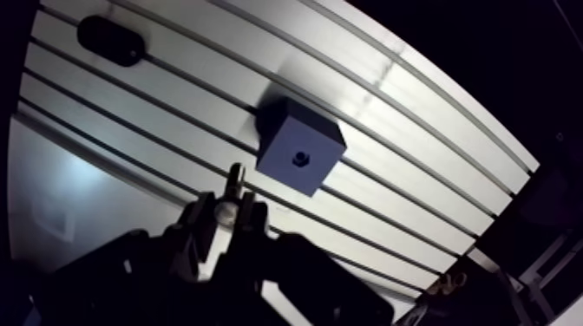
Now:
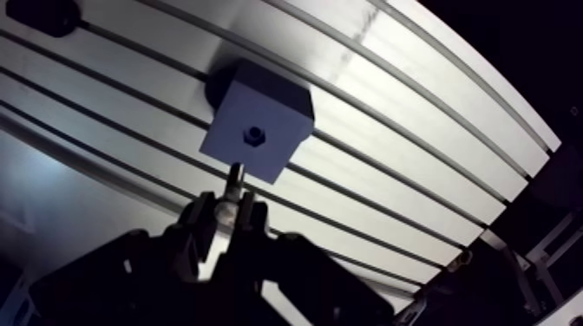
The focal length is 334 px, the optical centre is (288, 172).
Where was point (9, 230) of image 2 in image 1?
[43, 238]
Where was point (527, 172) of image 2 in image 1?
[511, 190]
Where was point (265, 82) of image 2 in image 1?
[308, 117]
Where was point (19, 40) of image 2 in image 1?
[81, 63]
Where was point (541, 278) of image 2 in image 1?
[535, 299]
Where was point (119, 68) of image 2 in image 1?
[179, 98]
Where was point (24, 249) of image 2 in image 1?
[57, 257]
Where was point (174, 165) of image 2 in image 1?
[220, 182]
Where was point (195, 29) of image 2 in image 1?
[249, 71]
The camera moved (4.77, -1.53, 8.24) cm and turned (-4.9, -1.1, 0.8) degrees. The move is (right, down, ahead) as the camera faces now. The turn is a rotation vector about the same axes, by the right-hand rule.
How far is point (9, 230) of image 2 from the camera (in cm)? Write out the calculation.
Same point in image 1: (43, 238)
Lens distortion: too large to triangulate
Depth ≈ 43.7 cm
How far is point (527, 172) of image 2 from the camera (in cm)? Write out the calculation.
Same point in image 1: (511, 190)
Lens distortion: too large to triangulate
Depth ≈ 37.9 cm
